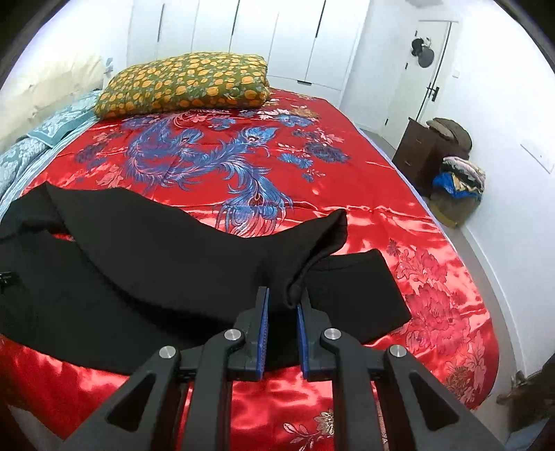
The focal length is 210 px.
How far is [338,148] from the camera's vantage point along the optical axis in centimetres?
60.9

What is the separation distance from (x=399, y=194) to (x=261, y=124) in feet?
1.630

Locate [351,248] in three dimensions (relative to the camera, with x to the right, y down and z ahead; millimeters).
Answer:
(113, 18, 326)

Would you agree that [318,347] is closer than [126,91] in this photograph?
Yes

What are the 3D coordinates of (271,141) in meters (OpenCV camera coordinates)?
(-0.026, -0.270, 0.559)

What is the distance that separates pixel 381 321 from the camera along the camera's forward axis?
0.226m

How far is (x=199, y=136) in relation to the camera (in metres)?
0.532

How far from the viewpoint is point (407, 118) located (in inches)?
80.46

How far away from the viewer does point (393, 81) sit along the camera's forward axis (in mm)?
2005

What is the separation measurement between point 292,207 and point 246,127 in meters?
0.408

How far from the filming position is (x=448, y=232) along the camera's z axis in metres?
1.268

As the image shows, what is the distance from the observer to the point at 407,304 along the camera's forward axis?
0.851 feet

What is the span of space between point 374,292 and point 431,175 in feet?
5.549

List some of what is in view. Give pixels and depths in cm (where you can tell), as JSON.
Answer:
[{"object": "dark cabinet", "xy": [416, 152], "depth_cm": 139.2}, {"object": "white door", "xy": [420, 72]}]

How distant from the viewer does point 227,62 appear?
72.3 centimetres

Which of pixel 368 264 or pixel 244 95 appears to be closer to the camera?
pixel 368 264

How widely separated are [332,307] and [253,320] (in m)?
0.175

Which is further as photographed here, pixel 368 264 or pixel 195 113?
pixel 195 113
